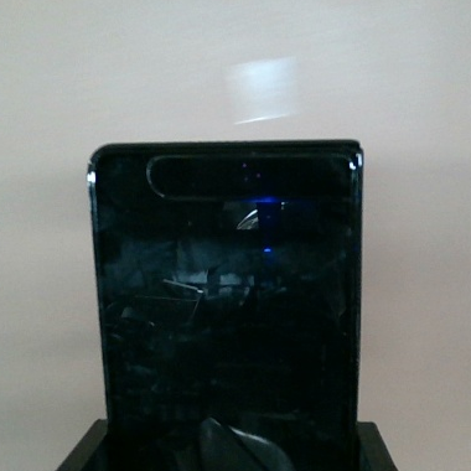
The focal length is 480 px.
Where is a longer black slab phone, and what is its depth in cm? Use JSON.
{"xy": [227, 242], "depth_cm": 12.5}
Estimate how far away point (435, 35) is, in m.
0.252
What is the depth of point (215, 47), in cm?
25.2
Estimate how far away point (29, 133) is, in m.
0.263
